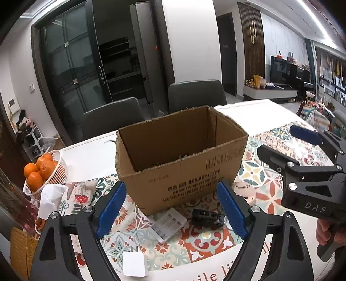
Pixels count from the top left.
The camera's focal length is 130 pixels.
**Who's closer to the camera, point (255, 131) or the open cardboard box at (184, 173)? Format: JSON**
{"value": "open cardboard box at (184, 173)"}

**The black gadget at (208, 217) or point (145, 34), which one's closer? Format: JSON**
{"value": "black gadget at (208, 217)"}

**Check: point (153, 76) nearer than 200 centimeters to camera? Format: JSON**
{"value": true}

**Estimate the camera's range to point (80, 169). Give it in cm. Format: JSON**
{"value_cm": 42.3}

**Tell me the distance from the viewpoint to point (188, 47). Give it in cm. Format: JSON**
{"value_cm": 108.4}

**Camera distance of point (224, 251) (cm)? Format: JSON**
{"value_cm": 18.1}

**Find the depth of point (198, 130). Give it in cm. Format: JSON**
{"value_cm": 34.9}

